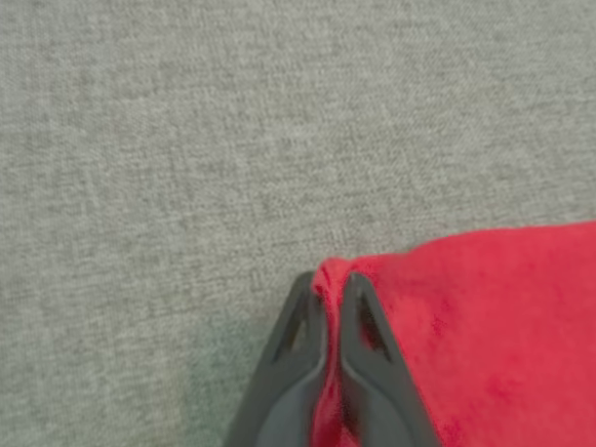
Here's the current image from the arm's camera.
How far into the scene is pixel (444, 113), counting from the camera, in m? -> 0.121m
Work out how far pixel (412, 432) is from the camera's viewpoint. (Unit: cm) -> 6.5cm
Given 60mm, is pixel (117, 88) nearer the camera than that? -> no
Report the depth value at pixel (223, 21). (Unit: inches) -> 4.8in
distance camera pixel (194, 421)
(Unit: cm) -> 9.0cm
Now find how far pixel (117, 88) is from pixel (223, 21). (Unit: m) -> 0.030m
